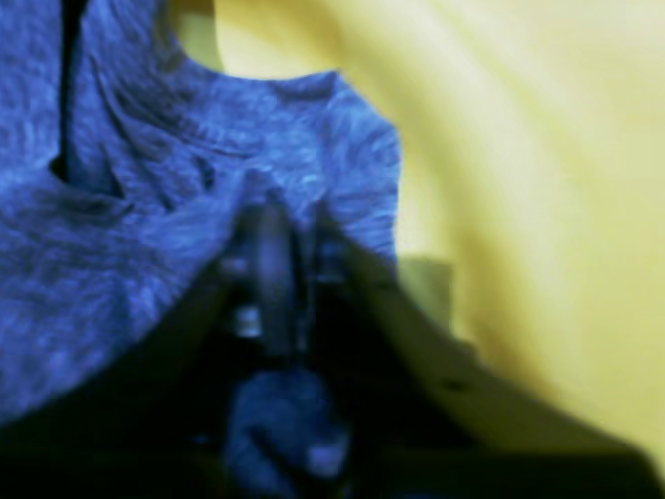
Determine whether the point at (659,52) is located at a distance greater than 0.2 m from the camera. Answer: No.
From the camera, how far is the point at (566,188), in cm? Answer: Somewhere near 10.6 cm.
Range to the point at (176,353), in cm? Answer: Roughly 6.5 cm from the viewpoint.
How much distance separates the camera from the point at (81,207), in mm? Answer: That's 126 mm.
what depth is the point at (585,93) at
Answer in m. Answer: About 0.103 m from the camera.
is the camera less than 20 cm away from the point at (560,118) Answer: Yes.
